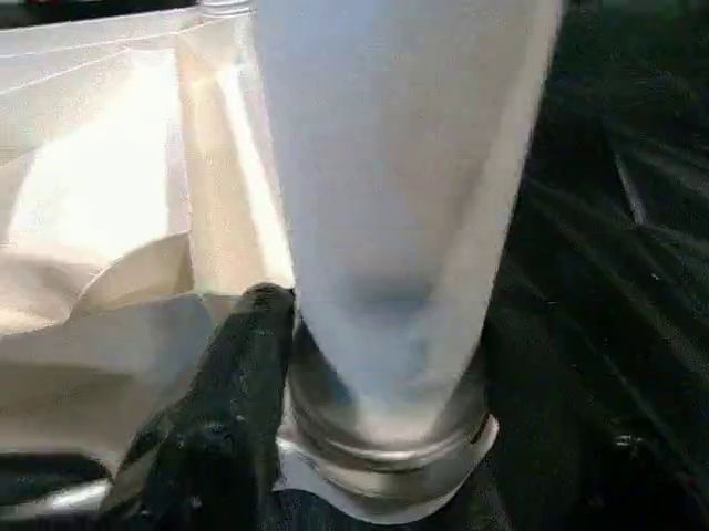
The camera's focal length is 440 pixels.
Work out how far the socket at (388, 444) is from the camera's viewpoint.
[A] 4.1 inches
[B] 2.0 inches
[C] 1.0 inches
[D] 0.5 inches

A

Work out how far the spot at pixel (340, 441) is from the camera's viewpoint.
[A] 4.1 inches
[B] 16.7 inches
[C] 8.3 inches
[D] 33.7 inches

A

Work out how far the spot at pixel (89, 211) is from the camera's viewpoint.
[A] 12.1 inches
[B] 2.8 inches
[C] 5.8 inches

A

